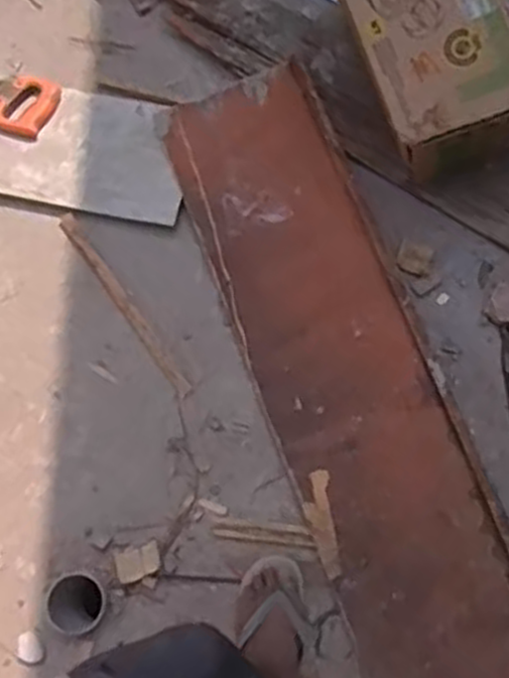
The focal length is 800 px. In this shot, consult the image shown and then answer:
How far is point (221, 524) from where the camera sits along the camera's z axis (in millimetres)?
1405

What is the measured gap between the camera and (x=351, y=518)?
1360mm

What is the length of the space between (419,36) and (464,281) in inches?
17.99

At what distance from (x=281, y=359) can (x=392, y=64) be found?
0.533m

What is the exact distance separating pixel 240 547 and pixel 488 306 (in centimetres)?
61.8

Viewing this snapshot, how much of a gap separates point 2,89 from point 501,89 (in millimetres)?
955

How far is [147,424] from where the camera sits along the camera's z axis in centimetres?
145.6

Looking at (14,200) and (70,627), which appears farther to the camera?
(14,200)

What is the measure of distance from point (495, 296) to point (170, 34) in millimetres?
826

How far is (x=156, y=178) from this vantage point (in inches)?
60.46

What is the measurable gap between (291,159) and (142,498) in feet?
2.182

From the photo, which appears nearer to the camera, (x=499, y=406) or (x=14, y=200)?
(x=499, y=406)

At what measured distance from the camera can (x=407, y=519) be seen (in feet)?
4.357

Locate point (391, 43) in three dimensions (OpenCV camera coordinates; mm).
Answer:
(214, -458, 1225)

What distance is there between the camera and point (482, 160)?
4.699ft

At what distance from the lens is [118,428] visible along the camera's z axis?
1463 mm

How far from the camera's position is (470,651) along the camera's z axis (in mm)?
1284

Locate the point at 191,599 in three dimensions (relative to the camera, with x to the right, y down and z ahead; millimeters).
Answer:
(-103, 441, 1382)

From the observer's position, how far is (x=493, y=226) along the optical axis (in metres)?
1.483

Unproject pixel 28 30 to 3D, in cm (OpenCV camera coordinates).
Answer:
(-43.8, -60.7, 163.3)
